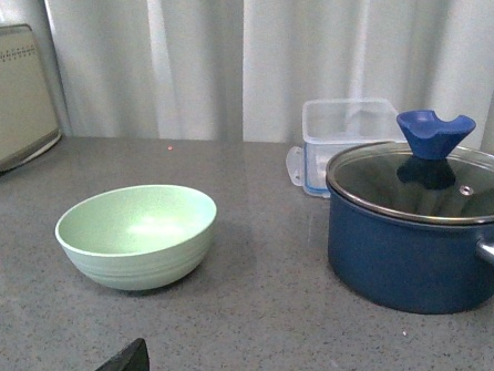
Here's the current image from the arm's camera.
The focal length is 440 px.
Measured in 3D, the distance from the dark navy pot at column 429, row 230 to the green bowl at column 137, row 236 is 0.281m.
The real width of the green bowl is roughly 0.125m.
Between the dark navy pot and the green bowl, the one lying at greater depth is the green bowl.
